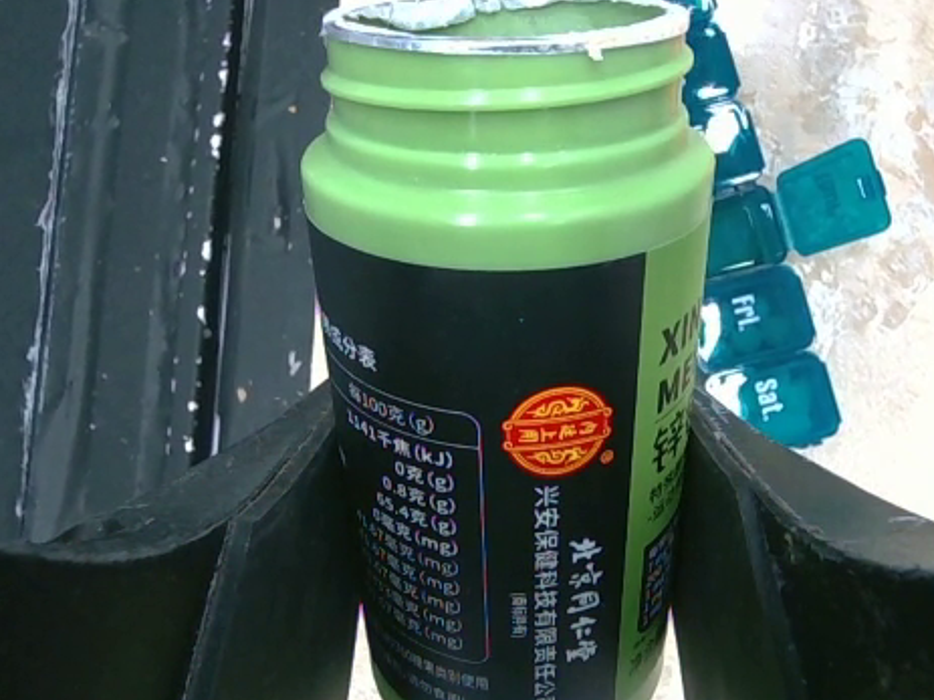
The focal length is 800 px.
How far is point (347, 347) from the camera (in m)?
0.093
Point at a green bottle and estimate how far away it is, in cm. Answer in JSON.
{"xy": [509, 398], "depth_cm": 8.7}
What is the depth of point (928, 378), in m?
0.271
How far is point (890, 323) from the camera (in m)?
0.274
